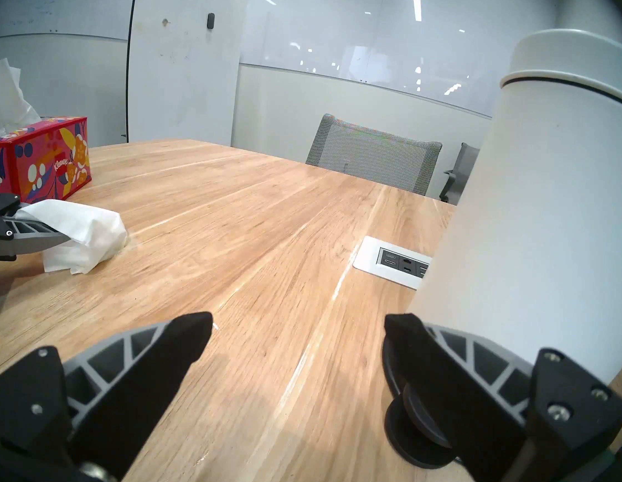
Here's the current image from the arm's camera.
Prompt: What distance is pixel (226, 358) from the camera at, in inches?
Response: 7.9 inches from the camera.

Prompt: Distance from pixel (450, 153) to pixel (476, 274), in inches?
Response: Roughly 98.8 inches in a straight line.

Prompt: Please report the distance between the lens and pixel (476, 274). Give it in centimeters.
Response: Its depth is about 15.1 centimeters.

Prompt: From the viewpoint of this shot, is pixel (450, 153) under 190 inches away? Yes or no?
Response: Yes.

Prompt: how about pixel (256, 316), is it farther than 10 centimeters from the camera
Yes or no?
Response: Yes.

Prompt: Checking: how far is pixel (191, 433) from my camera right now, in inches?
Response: Its depth is about 5.7 inches.

